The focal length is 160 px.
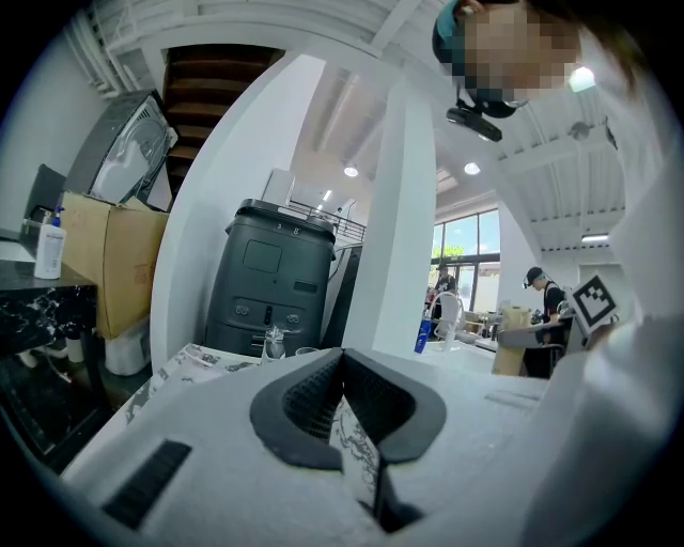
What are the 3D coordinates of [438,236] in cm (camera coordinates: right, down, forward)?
(430.4, -146.9, 648.6)

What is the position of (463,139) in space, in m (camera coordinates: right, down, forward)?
(3.546, -3.816, 3.263)

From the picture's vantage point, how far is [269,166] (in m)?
1.452

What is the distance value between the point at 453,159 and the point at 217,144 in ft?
20.396

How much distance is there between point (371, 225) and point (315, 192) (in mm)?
6180

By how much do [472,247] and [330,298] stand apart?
6.283 meters

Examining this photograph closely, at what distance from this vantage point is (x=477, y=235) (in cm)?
486.6

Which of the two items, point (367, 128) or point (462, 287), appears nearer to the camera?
point (367, 128)

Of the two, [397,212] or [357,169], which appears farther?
[357,169]

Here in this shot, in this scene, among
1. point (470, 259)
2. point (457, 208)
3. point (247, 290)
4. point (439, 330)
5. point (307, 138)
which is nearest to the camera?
point (247, 290)

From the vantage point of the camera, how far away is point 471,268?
4873 mm

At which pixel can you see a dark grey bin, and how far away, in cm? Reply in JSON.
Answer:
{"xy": [271, 279], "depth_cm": 68.2}

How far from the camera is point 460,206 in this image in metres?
5.330

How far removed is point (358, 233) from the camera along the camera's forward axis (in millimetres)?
6790

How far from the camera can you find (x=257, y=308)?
25.67 inches

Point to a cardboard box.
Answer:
(108, 256)

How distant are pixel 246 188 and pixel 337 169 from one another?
542.1 cm

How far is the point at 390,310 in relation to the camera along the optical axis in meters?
0.531

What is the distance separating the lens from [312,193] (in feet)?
19.996
